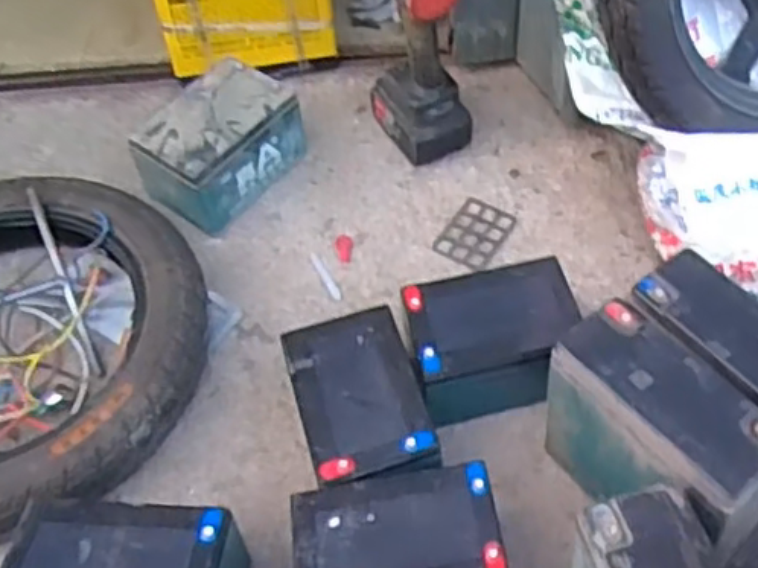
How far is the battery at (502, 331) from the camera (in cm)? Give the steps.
Edge pixels: (411, 352), (581, 314)
Real size ≈ 15.9 cm
Size in pixels = sqrt((581 - 411)^2 + (352 - 314)^2) = 174 px
Focal length ≈ 890 px
Distance = focal length * real size / size in pixels = 890 * 15.9 / 174 = 81.3 cm
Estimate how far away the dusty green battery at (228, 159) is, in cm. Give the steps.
Edge pixels: (158, 202), (286, 84)
Real size ≈ 18.6 cm
Size in pixels = sqrt((286 - 158)^2 + (202 - 84)^2) = 174 px
Distance = focal length * real size / size in pixels = 890 * 18.6 / 174 = 95.1 cm
